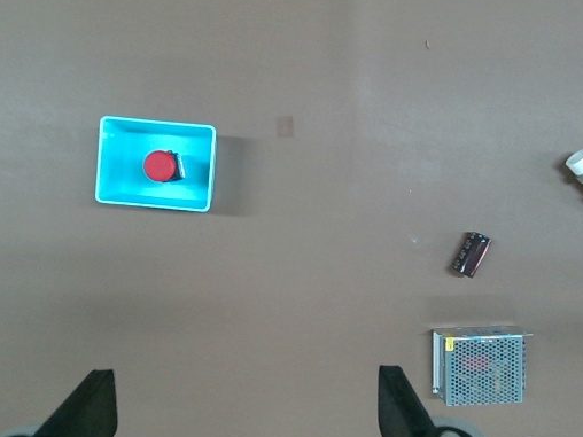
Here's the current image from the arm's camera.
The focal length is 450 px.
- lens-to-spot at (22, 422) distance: 63.7 cm
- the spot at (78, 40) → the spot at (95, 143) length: 14.4 cm
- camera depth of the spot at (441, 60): 62.4 cm
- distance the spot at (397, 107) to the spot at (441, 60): 9.0 cm
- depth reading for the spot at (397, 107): 62.6 cm
